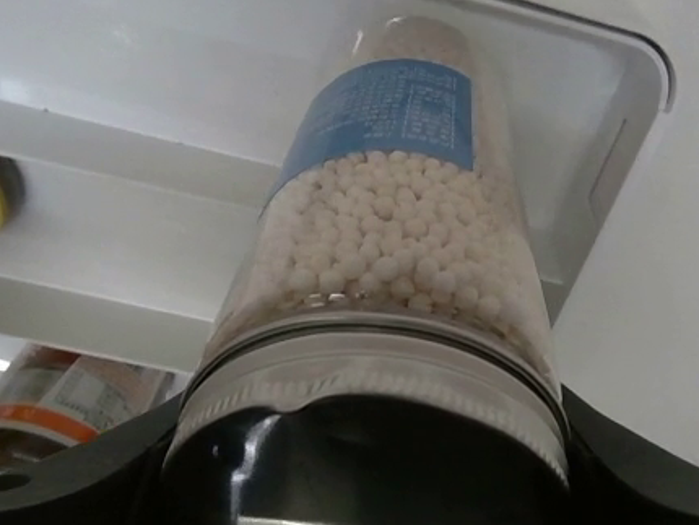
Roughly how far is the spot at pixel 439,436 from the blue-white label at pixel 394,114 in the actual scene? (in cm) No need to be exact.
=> around 8 centimeters
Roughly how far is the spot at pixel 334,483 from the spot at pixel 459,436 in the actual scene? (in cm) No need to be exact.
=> around 2 centimeters
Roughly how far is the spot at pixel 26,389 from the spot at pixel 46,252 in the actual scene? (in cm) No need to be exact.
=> around 6 centimeters
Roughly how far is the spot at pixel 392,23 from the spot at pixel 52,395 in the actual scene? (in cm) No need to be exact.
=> around 18 centimeters
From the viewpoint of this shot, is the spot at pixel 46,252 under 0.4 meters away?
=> yes
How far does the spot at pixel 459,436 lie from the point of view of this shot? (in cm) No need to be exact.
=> around 8 centimeters
